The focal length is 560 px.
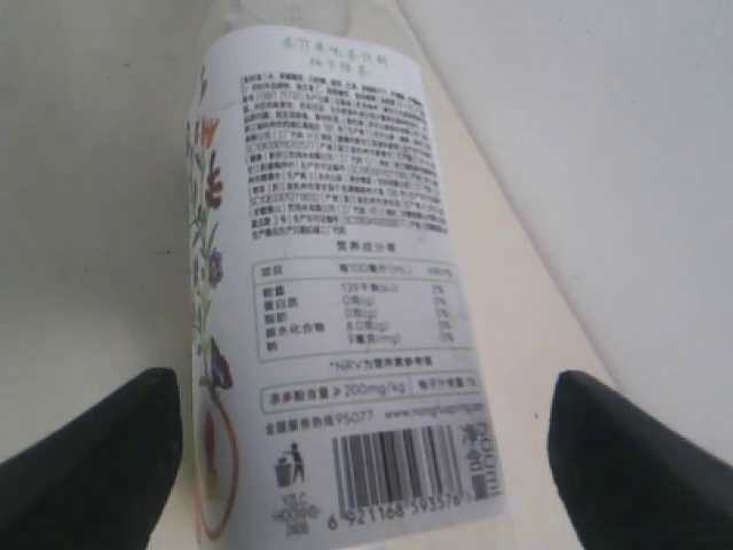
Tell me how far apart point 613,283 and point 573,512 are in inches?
5.10

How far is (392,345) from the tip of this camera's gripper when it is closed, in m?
0.015

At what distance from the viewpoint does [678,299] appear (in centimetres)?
20.9

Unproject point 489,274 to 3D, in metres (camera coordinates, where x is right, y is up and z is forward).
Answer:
(0.050, -0.009, 0.224)

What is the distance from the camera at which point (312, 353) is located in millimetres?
116

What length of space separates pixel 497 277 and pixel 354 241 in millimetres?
110

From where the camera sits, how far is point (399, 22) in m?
0.251

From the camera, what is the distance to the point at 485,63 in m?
0.236

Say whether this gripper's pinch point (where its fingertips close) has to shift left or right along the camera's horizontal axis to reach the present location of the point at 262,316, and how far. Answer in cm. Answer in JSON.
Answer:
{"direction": "left", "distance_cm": 2.2}

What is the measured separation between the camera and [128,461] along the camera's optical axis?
0.094 m

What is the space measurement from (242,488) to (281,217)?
0.182 ft

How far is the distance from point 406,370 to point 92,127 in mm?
127

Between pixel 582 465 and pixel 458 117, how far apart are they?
17.0cm

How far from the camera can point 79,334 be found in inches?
6.16

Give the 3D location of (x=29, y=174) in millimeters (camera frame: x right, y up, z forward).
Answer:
(-98, 22, 166)

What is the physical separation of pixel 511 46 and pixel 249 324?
175mm

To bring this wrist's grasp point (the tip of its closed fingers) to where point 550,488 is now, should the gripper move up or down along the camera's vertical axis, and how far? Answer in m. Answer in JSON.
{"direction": "down", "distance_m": 0.050}

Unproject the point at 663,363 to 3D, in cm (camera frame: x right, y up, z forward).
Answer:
(11.0, -4.1, 21.0)

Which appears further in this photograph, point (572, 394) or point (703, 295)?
point (703, 295)

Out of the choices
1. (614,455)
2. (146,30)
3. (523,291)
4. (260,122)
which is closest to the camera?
(614,455)

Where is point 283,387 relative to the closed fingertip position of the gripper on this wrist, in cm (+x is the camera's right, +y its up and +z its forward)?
(-1.8, 0.7, -0.9)

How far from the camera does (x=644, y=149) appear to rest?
213mm

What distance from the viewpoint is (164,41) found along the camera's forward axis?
201 millimetres

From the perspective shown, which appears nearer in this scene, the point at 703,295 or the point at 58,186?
the point at 58,186

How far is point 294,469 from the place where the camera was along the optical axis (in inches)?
4.21

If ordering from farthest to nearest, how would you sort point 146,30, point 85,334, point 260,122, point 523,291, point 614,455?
point 523,291 → point 146,30 → point 85,334 → point 260,122 → point 614,455
